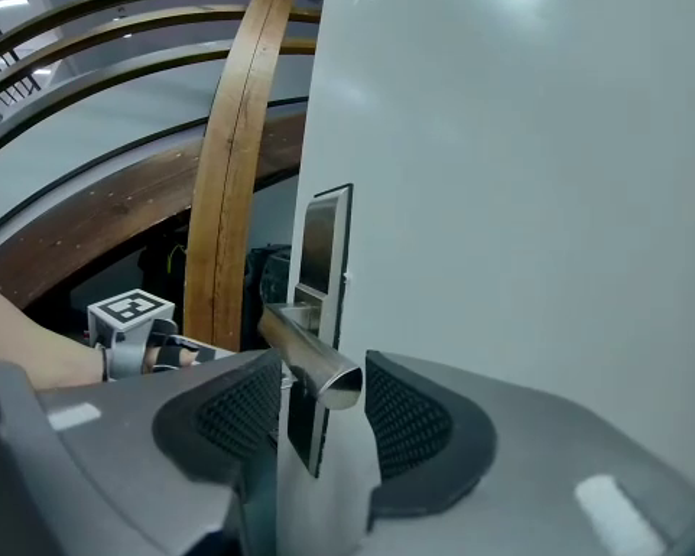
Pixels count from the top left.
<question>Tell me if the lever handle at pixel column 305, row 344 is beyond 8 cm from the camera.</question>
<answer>yep</answer>
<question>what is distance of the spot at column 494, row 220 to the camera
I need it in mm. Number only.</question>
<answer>93</answer>
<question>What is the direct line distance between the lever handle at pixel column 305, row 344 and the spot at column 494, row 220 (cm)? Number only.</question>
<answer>11.5</answer>
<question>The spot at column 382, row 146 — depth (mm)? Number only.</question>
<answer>152</answer>
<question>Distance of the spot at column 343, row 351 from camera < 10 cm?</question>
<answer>nope</answer>
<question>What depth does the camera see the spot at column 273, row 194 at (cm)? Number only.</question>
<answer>147.2</answer>
